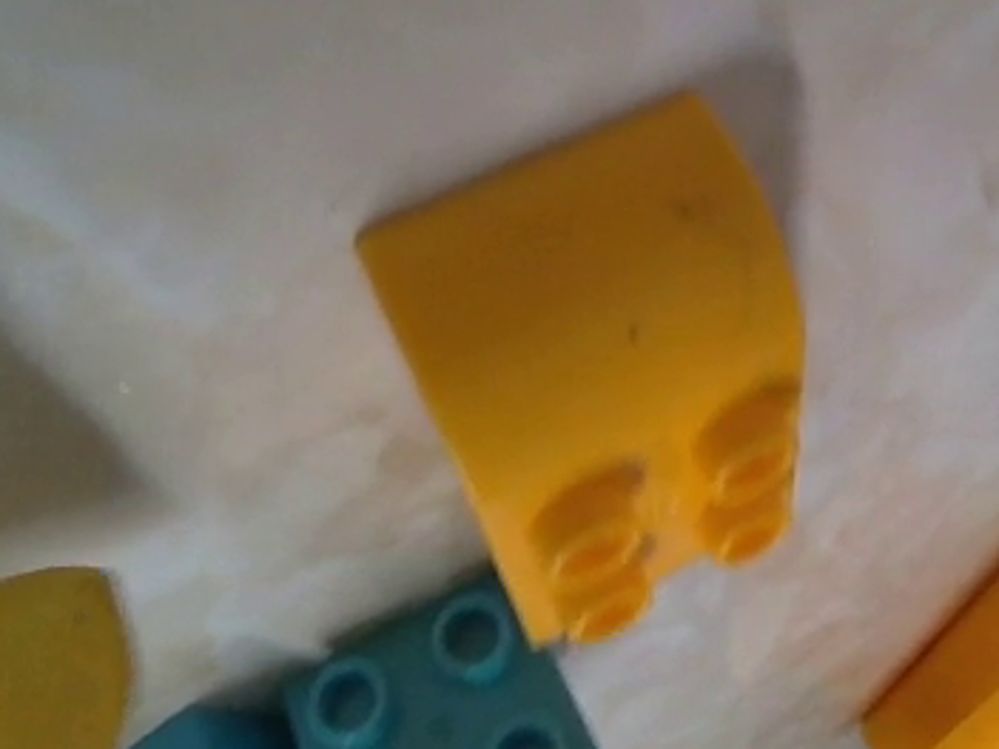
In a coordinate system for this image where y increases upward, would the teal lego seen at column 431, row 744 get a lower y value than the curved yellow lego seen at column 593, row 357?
yes

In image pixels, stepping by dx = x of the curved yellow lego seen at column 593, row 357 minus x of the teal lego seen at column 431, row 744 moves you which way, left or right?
right

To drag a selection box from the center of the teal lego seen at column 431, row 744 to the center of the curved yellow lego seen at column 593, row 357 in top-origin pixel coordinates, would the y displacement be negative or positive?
negative

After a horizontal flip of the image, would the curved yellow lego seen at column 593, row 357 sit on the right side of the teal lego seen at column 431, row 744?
no

